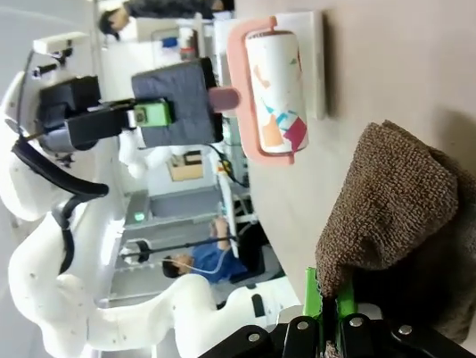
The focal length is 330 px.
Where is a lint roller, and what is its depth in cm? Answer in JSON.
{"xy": [264, 60], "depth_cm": 24.5}
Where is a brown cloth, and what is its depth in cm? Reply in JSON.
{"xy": [410, 229], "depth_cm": 10.5}
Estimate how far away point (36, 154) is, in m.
0.278
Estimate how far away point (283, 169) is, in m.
0.498
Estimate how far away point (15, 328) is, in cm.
173.3
